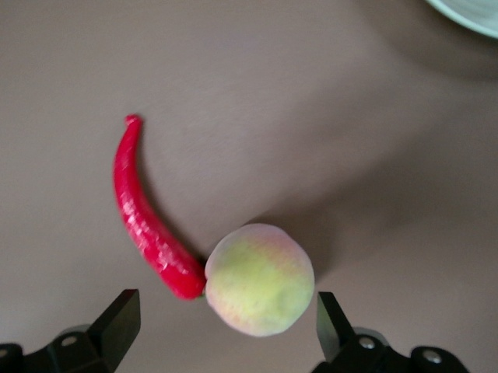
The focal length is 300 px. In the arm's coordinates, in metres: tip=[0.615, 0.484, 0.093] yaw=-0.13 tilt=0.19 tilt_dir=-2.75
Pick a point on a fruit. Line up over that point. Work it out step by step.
Fruit: pixel (260, 287)
Going straight down, the gripper lands at: (239, 276)
Offset right in the image ≈ 0.013 m
Offset up in the image ≈ -0.005 m
Image right, in the arm's axes = (cos(yaw), sin(yaw)) = (cos(-0.13), sin(-0.13)) = (0.992, -0.130)
Image up, in the arm's axes = (-sin(yaw), cos(yaw)) = (0.130, 0.992)
Move = offset right × image right + offset up × image up = 0.013 × (0.992, -0.130) + (-0.005) × (0.130, 0.992) = (0.012, -0.007) m
Target = tip + move = (0.615, 0.484) + (0.012, -0.007) = (0.627, 0.477) m
Length of the move = √(0.012² + (-0.007)²) = 0.014 m
Lined up already (within 0.02 m)? 0.014 < 0.02, so yes
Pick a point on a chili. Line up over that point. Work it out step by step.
Chili: pixel (163, 252)
Going straight down, the gripper lands at: (239, 276)
Offset right in the image ≈ -0.071 m
Offset up in the image ≈ -0.007 m (measured in the arm's xy plane; from this camera angle, the point appears above the landing spot)
Image right, in the arm's axes = (cos(yaw), sin(yaw)) = (cos(-0.13), sin(-0.13)) = (0.992, -0.130)
Image up, in the arm's axes = (-sin(yaw), cos(yaw)) = (0.130, 0.992)
Move = offset right × image right + offset up × image up = -0.071 × (0.992, -0.130) + (-0.007) × (0.130, 0.992) = (-0.071, 0.002) m
Target = tip + move = (0.615, 0.484) + (-0.071, 0.002) = (0.544, 0.486) m
Length of the move = √((-0.071)² + 0.002²) = 0.071 m
Lined up already (within 0.02 m)? 0.071 ≥ 0.02, so no
